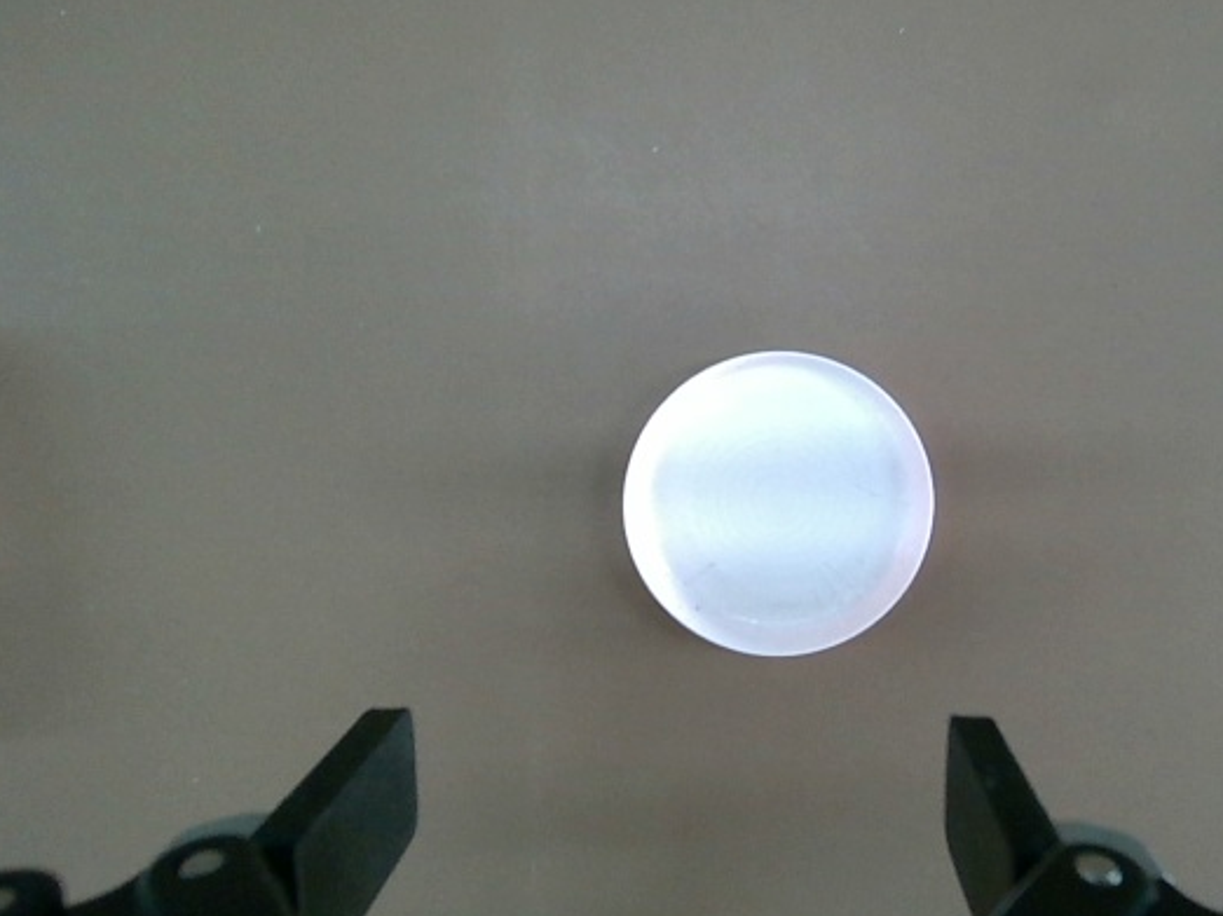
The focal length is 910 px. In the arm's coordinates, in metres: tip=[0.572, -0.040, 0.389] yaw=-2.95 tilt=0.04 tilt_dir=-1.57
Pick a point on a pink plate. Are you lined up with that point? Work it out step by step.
Pink plate: pixel (779, 507)
Going straight down, the gripper lands at: (720, 454)
Offset right in the picture: about 0.035 m
Offset up in the picture: about -0.032 m
Picture right, in the arm's axes = (cos(yaw), sin(yaw)) = (cos(-2.95), sin(-2.95)) = (-0.982, -0.190)
Picture up, in the arm's axes = (-sin(yaw), cos(yaw)) = (0.190, -0.982)
Move = offset right * picture right + offset up * picture up = 0.035 * (-0.982, -0.190) + (-0.032) * (0.190, -0.982) = (-0.040, 0.025) m
New position = tip + move = (0.572, -0.040) + (-0.040, 0.025) = (0.532, -0.015) m
Distance to move = sqrt((-0.040)^2 + 0.025^2) = 0.047 m
Lined up (within 0.02 m)? 0.047 >= 0.02, so no
